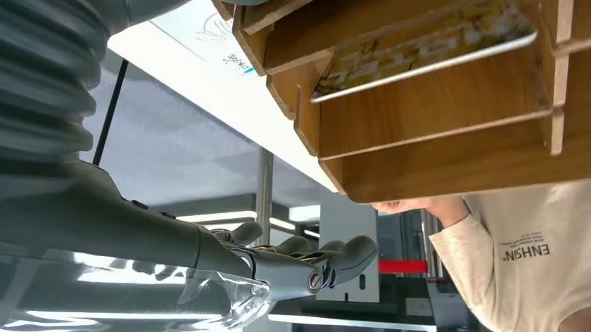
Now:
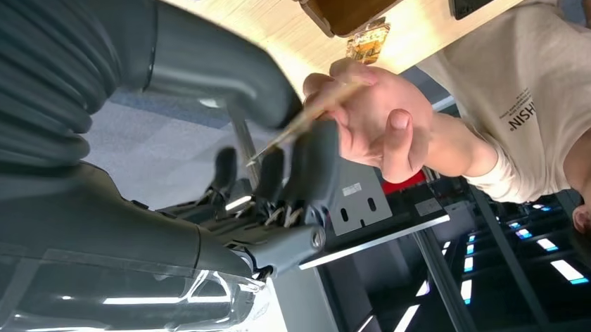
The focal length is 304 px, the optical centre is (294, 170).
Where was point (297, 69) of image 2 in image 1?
hidden
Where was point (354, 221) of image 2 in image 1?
[338, 292]
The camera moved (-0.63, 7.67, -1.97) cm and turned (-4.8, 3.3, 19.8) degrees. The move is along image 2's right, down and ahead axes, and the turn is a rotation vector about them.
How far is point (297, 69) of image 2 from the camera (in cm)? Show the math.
Match in image 1: hidden, so can't triangulate
Depth by eye ≈ 45.5 cm
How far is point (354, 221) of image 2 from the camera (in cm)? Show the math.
Match in image 1: (338, 292)
Lens distortion: small
Without the rotation = (338, 292) rotated by (4.8, -3.3, -19.8) degrees = (353, 245)
Shift in y = 245 − 221 = 24 px
Pixels from centre = 245 − 170 = 75 px
Depth = (focal length × move down − pixels from centre × move ahead) / shift = (304 × 7.67 − 75 × (-1.97)) / 24 = (2331.68 − (-147.75)) / 24 = 2479.43 / 24 = 103.3 cm
